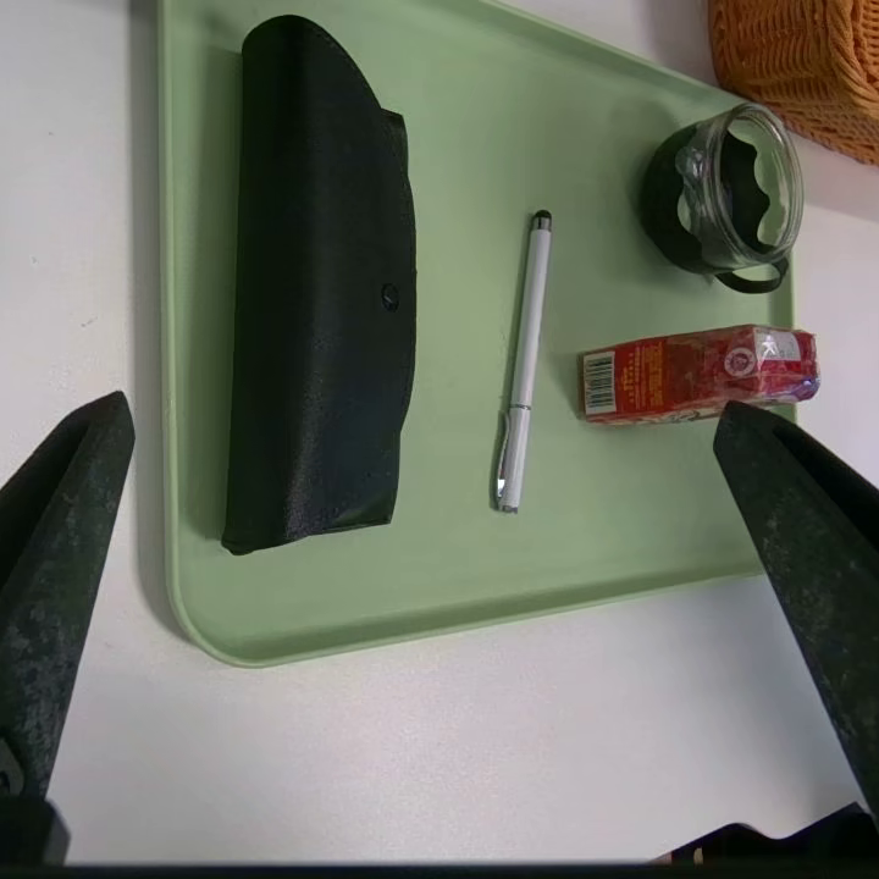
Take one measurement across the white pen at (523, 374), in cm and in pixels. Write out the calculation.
Real size: about 13.8 cm
Opposite edges: (505, 512), (546, 212)
Size in the image = sqrt((546 - 505)^2 + (512 - 212)^2) = 303 px
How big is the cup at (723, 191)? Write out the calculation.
Real size: about 8.0 cm
Opposite edges: (703, 274), (746, 104)
Size in the image = sqrt((746 - 703)^2 + (274 - 104)^2) = 175 px
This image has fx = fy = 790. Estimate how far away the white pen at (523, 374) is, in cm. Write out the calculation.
Depth = focal length * real size / size in the image = 790 * 13.8 / 303 = 36.0 cm
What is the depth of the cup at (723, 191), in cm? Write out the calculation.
Depth = focal length * real size / size in the image = 790 * 8.0 / 175 = 36.1 cm
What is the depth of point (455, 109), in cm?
34.0
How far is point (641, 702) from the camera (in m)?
0.40
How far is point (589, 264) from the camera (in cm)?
38.3
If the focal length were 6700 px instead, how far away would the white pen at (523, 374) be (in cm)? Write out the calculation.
Depth = focal length * real size / size in the image = 6700 * 13.8 / 303 = 305.1 cm
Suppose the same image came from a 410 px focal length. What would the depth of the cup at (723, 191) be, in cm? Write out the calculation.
Depth = focal length * real size / size in the image = 410 * 8.0 / 175 = 18.7 cm
